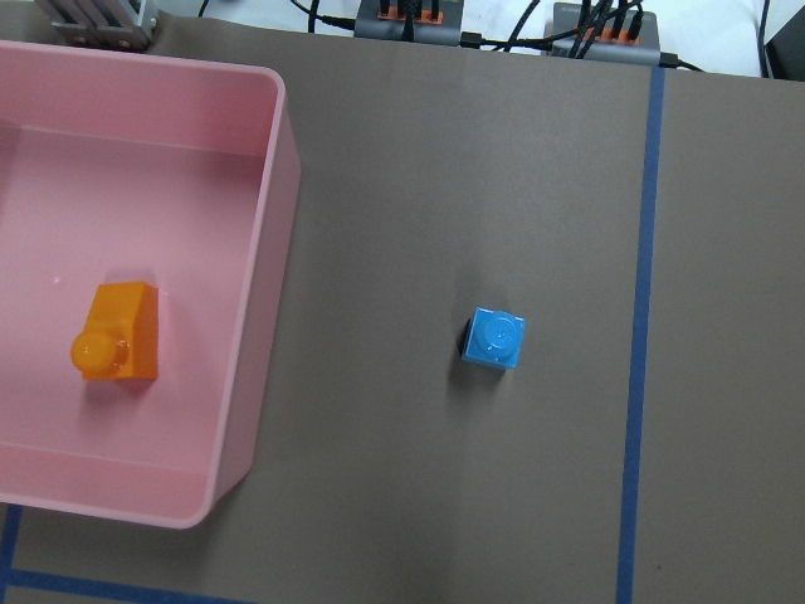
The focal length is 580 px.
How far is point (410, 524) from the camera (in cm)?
37.2
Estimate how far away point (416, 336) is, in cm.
39.4
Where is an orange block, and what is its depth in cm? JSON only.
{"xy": [116, 345], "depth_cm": 34.2}
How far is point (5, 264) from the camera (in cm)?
40.5
